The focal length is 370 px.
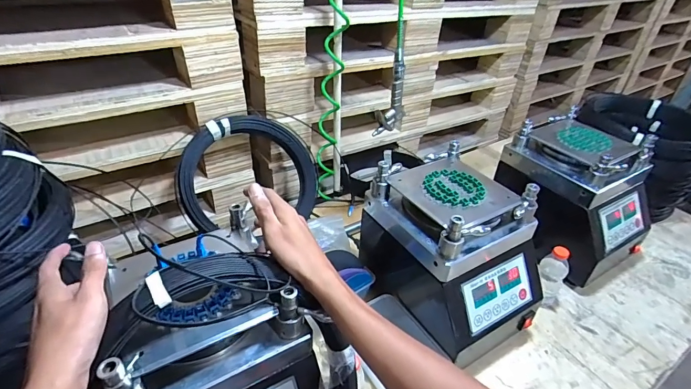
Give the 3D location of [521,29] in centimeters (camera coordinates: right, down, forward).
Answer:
(63.6, -60.0, 135.4)

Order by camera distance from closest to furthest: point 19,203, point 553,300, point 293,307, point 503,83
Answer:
point 293,307 < point 19,203 < point 553,300 < point 503,83

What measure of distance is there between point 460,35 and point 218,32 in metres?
1.038

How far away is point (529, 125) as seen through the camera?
83.0cm

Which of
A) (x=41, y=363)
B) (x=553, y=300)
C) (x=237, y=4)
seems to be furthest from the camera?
(x=237, y=4)

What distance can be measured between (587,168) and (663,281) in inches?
16.08

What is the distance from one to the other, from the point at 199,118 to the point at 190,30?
189 millimetres

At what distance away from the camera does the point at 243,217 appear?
0.541m

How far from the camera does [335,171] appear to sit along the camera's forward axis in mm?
1075

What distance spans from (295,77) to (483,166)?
27.83 inches

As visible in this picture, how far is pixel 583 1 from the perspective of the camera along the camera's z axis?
1565 millimetres

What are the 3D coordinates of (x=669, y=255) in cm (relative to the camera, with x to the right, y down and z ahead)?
(85.1, 16.1, 98.3)

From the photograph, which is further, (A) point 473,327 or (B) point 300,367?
(A) point 473,327

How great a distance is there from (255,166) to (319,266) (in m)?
0.756

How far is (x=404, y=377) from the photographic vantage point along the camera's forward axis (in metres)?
0.355

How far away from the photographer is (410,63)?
1.178 m

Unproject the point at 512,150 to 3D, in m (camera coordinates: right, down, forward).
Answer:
(0.390, -0.102, 0.870)

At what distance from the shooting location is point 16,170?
0.525 m

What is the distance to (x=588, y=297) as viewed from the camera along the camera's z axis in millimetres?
828

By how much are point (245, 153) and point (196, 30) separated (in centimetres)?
32.2

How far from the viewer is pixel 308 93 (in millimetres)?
991

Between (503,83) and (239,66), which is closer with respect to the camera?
(239,66)
